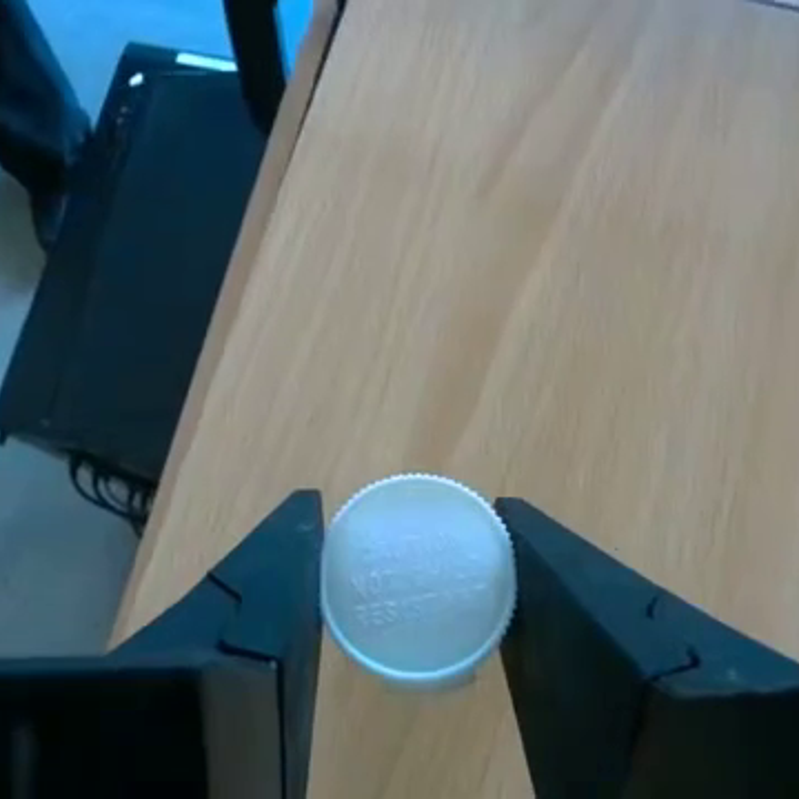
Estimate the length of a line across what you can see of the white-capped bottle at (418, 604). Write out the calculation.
Real size ≈ 2.8 cm
Edge pixels: (418, 473), (418, 684)
Size in the image = 684 - 473 = 211 px
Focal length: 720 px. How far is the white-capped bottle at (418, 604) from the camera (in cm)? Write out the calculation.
Distance = focal length · real size / size in the image = 720 · 2.8 / 211 = 9.6 cm
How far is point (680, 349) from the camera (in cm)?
17.6
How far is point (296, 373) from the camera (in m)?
0.17
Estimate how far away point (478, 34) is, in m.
0.20
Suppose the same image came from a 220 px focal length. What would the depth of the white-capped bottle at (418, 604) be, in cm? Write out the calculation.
Distance = focal length · real size / size in the image = 220 · 2.8 / 211 = 2.9 cm
